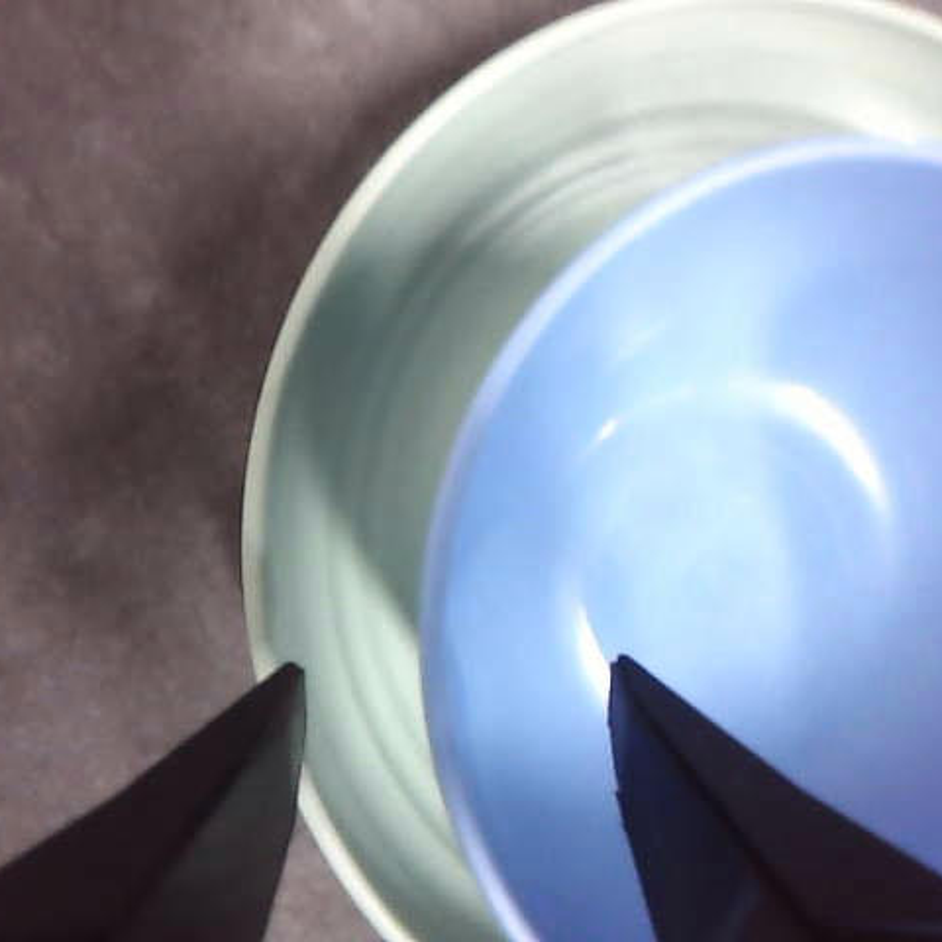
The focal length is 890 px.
Say whether the arm needs to shift left or right to align with the green plate seen at (356, 489). Answer in JSON.
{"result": "left"}
Say whether the arm needs to shift left or right to align with the blue bowl seen at (762, 530). Answer in JSON.
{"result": "right"}
How far away along the pointing direction is the blue bowl seen at (762, 530) from the gripper fingertips, in centimetres? Answer in JSON.
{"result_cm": 6.1}
Still short of the green plate seen at (356, 489) after the jaws advance 8cm straight ahead? Answer in JSON.
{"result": false}
